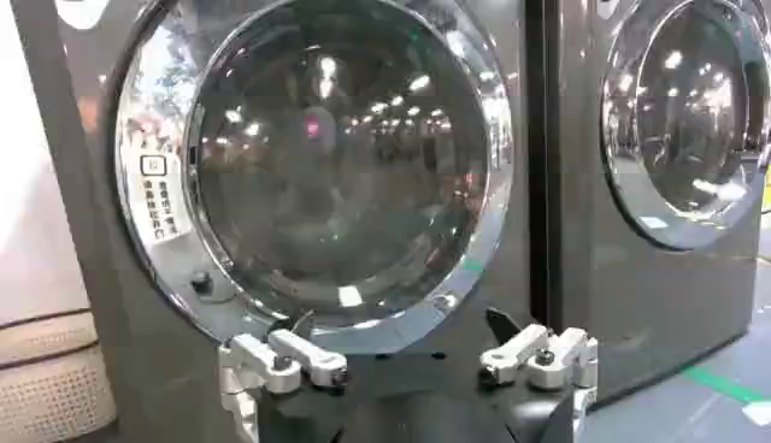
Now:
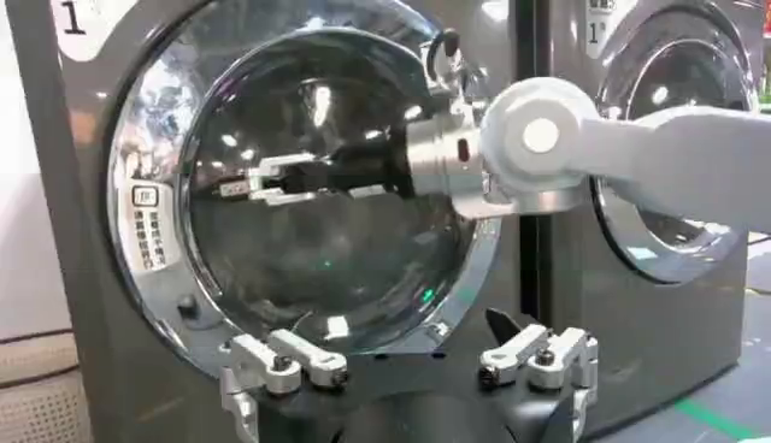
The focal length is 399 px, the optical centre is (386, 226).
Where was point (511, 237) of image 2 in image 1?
[520, 209]
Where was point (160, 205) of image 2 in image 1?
[169, 174]
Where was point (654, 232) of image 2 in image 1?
[667, 199]
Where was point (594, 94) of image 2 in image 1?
[604, 58]
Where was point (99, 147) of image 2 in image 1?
[104, 123]
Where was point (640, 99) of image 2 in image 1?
[652, 63]
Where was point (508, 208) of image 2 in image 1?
moved
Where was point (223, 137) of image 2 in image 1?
[226, 112]
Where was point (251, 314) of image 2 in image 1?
[261, 284]
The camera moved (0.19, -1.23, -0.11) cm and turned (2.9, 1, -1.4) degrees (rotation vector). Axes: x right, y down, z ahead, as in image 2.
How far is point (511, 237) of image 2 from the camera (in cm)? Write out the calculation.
In image 1: (520, 209)
Lens distortion: small
Without the rotation = (520, 209) rotated by (-2.9, -1, 1.4) degrees = (512, 232)
Shift in y = 232 - 237 = -5 px, too small to triangulate
Depth by eye ~ 73.7 cm
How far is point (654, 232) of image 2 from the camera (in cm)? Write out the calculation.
In image 1: (667, 199)
Lens distortion: small
Without the rotation = (667, 199) rotated by (-2.9, -1, 1.4) degrees = (657, 226)
Shift in y = 226 - 232 = -6 px, too small to triangulate
Depth by eye ~ 79.9 cm
